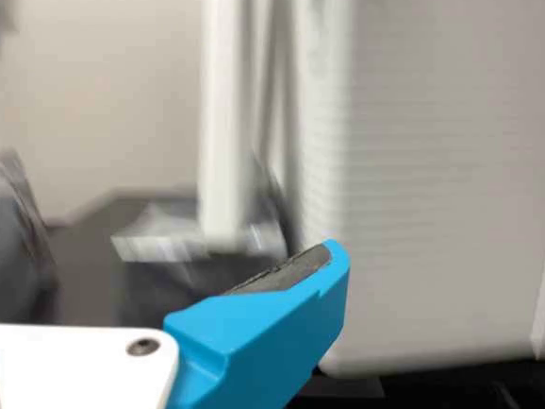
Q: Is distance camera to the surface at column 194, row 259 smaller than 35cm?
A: Yes.
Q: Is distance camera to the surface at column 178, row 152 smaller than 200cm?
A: Yes.
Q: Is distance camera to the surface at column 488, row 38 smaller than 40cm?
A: Yes.
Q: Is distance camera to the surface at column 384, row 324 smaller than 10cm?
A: No.
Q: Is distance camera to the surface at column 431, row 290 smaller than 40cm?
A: Yes.
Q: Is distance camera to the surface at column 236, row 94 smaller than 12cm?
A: No.
